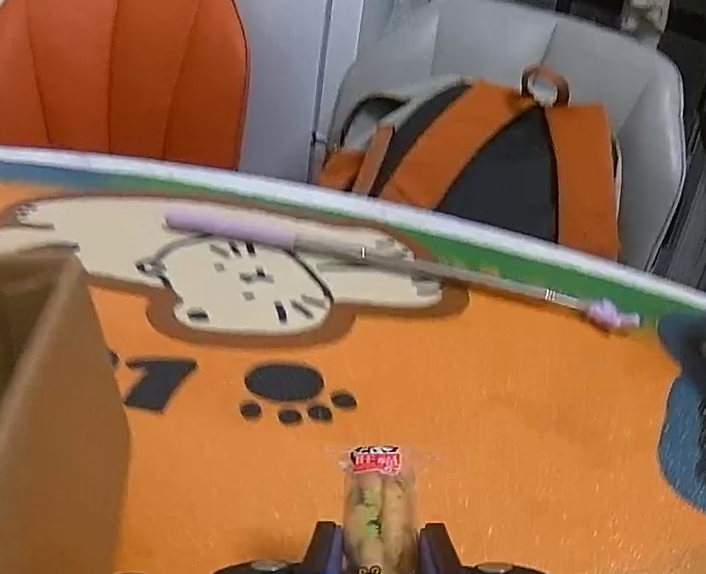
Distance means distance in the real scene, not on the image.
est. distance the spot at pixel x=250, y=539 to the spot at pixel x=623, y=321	26.4 centimetres
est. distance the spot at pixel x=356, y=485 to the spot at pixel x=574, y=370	21.7 centimetres
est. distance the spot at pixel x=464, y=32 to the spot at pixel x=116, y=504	80.1 centimetres
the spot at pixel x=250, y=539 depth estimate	21.5 centimetres
